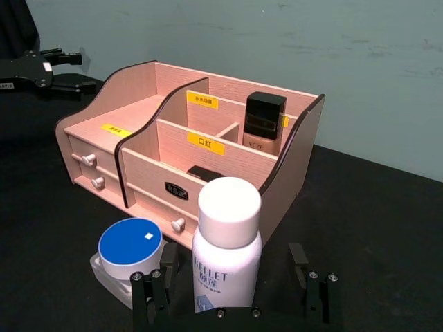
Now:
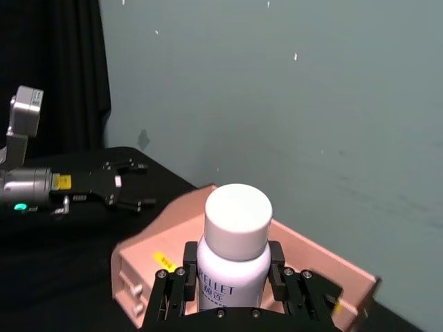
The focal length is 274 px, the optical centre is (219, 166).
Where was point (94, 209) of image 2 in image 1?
[41, 124]
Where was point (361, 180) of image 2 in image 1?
[305, 28]
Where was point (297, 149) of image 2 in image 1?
[239, 14]
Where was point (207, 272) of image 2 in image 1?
moved
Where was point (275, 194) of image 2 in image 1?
[227, 73]
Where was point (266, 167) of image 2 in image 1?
[213, 47]
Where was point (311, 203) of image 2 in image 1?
[262, 72]
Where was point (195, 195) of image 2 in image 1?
[137, 70]
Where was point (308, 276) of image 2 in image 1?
on the gripper
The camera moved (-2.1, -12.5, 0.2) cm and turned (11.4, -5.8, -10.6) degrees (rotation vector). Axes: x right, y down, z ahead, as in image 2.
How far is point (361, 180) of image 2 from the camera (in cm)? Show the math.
Match in image 1: (305, 28)
Lens distortion: small
With the camera's turn undone = (305, 28) rotated by (-11.4, 5.8, 10.6) degrees = (348, 106)
Shift in y = 106 - 180 = -74 px
Pixels from centre = 106 - 166 = -60 px
Depth = (focal length × move down - pixels from centre × move ahead) / shift = (274 × (-12.5) - (-60) × 0.2) / (-74) = (-3425 - (-12)) / (-74) = -3413 / (-74) = 46.1 cm
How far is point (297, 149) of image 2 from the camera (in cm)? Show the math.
Match in image 1: (239, 14)
Lens distortion: small
With the camera's turn undone = (239, 14) rotated by (-11.4, 5.8, 10.6) degrees = (285, 85)
Shift in y = 85 - 149 = -64 px
Pixels from centre = 85 - 166 = -81 px
Depth = (focal length × move down - pixels from centre × move ahead) / shift = (274 × (-12.5) - (-81) × 0.2) / (-64) = (-3425 - (-16.2)) / (-64) = -3408.8 / (-64) = 53.3 cm
